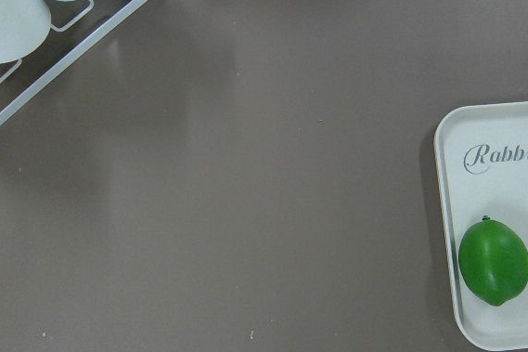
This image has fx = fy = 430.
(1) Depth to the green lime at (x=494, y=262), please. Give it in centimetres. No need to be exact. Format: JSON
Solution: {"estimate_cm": 35}
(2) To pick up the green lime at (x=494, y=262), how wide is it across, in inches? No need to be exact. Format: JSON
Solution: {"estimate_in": 2}
